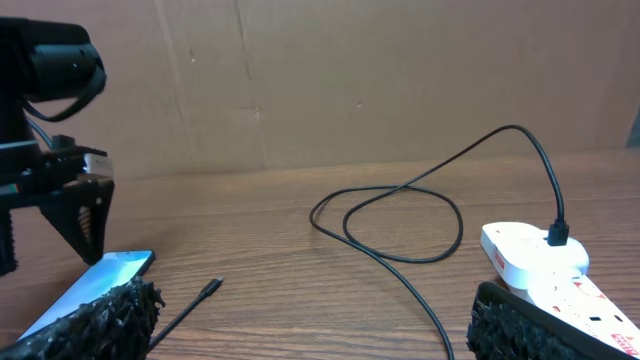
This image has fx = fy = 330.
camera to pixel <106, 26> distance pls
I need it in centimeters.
56.3 centimeters

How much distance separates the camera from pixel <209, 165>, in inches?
26.0 inches

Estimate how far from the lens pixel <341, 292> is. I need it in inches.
13.3 inches

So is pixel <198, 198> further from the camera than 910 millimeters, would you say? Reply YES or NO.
NO

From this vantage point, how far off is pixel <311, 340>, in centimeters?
29.0 centimeters

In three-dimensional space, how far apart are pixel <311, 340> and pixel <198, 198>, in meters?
0.364 meters

